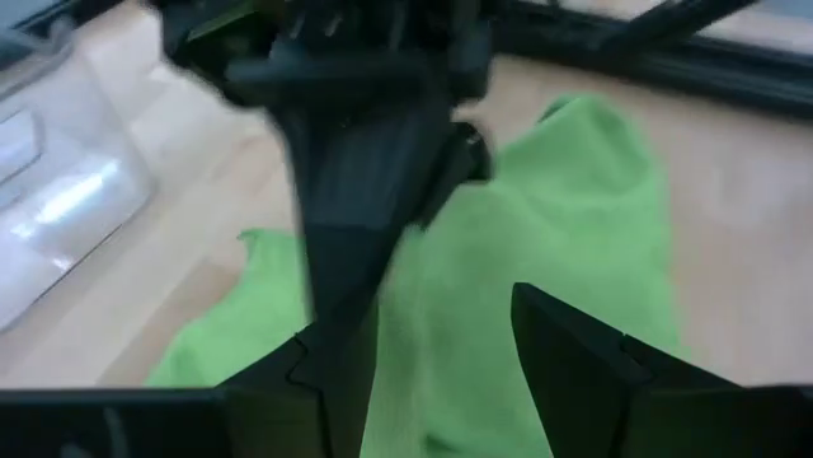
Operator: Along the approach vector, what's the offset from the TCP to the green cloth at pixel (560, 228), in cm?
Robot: Looks like 13.6 cm.
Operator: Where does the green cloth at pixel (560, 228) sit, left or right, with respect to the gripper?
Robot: Going by the photo, right.
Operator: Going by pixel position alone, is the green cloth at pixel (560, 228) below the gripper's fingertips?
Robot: No.
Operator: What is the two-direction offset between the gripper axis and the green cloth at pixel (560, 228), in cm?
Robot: Move 8.0 cm to the right and 2.6 cm down.
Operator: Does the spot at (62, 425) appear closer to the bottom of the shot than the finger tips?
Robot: Yes.
